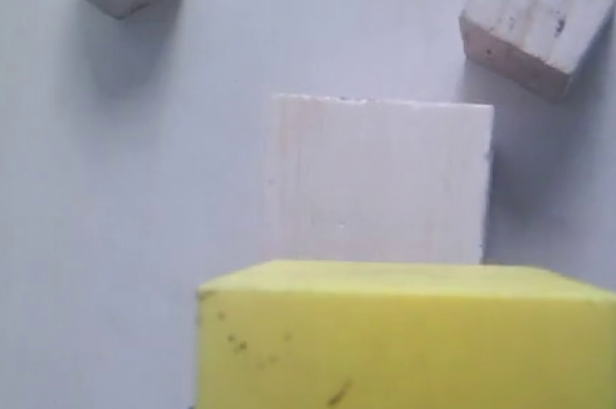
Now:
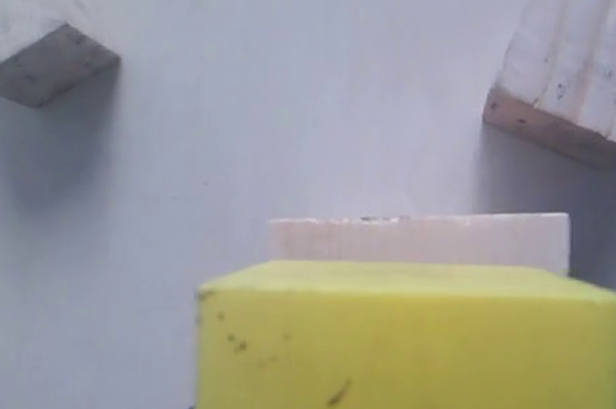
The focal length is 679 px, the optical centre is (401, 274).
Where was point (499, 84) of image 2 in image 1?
[464, 13]
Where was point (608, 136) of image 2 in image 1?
[546, 61]
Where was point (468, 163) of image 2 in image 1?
[451, 90]
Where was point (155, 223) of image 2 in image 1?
[199, 118]
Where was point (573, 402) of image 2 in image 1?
moved
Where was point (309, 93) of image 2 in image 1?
[329, 23]
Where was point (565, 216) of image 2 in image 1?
[490, 108]
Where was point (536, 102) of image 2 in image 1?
[492, 30]
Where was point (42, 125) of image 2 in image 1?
[121, 34]
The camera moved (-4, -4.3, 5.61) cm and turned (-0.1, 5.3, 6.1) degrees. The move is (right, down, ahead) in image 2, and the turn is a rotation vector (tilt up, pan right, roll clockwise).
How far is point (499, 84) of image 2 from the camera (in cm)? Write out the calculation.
In image 1: (464, 13)
Lens distortion: small
Without the rotation = (464, 13) rotated by (0.1, -5.3, -6.1) degrees = (373, 10)
Parallax in x = 373 - 499 = -126 px
Pixels from centre = 373 - 401 = -28 px
Depth = (focal length * move right - pixels from centre * move ahead) / parallax = (679 * (-4) - (-28) * 5.61) / (-126) = (-2716 - (-157.08)) / (-126) = -2558.92 / (-126) = 20.3 cm
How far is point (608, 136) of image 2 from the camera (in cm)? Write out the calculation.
In image 1: (546, 61)
Lens distortion: small
Without the rotation = (546, 61) rotated by (0.1, -5.3, -6.1) degrees = (459, 52)
Parallax in x = 459 - 608 = -149 px
Pixels from centre = 459 - 401 = 58 px
Depth = (focal length * move right - pixels from centre * move ahead) / parallax = (679 * (-4) - 58 * 5.61) / (-149) = (-2716 - 325.38) / (-149) = -3041.38 / (-149) = 20.4 cm
